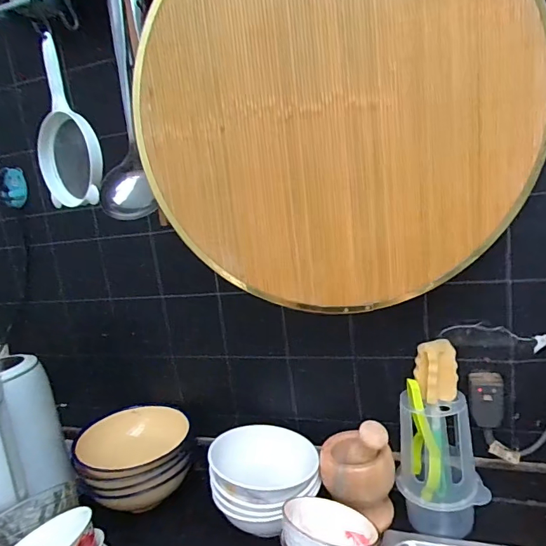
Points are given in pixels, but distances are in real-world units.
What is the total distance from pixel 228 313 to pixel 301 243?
0.885ft

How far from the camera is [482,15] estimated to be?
1.494 ft

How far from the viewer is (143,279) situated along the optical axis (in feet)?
2.563

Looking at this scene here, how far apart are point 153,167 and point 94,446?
19.33 inches

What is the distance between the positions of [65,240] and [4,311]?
0.189 m

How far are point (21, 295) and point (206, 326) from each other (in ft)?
1.196

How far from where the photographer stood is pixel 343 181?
0.497m

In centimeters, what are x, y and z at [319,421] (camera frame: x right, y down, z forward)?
(7.6, 24.5, 71.8)

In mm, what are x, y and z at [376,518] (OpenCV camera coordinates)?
(143, 340, 605)

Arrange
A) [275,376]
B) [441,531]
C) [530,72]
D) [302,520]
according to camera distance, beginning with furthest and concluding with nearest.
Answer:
[275,376], [441,531], [302,520], [530,72]

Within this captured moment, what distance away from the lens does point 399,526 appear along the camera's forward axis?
627mm

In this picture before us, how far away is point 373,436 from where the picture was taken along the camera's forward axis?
585 mm

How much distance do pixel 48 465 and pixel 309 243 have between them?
0.578 meters

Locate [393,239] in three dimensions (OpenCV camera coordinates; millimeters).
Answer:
(141, -40, 509)

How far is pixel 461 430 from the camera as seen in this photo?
0.585 meters

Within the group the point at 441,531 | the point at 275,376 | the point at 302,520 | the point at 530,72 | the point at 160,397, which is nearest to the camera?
the point at 530,72

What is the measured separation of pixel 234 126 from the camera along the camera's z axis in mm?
494

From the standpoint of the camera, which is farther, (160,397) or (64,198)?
(160,397)

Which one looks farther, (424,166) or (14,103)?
(14,103)

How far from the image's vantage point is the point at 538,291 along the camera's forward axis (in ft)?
1.921

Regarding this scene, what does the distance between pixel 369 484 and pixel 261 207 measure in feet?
1.315

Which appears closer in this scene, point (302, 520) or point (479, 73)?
point (479, 73)

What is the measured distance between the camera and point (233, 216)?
1.698 ft
